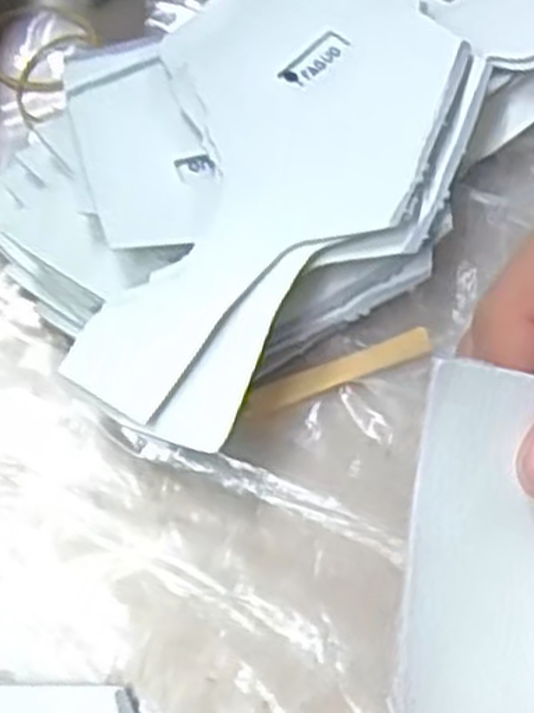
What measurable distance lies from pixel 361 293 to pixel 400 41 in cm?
11.4

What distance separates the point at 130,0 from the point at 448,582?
37.4cm

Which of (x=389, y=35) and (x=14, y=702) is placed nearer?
(x=14, y=702)

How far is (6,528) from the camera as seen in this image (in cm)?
34.5

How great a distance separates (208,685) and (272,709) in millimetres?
22

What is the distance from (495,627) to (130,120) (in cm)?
27.2

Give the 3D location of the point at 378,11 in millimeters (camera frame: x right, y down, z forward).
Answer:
(47, -142, 412)

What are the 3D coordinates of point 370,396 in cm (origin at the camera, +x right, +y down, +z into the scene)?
(3.8, 1.5, 36.5)

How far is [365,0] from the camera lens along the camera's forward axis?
0.41 metres

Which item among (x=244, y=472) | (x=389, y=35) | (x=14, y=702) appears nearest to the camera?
(x=14, y=702)

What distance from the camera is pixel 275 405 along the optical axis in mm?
366

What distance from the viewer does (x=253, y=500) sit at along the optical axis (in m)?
0.35

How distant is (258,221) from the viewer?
0.37 meters

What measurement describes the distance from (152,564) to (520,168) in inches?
8.66

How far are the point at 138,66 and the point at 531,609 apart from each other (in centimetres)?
29.5

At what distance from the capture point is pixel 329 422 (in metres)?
0.36

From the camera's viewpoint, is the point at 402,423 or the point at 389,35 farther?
the point at 389,35

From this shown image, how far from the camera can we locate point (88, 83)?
39.6 cm

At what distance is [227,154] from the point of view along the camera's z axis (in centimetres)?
38.3

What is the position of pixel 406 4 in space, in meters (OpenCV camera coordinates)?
(0.059, -0.147, 0.415)

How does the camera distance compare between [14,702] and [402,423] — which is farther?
[402,423]

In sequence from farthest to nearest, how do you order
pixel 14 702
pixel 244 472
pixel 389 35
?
1. pixel 389 35
2. pixel 244 472
3. pixel 14 702

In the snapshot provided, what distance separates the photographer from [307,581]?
0.34 metres
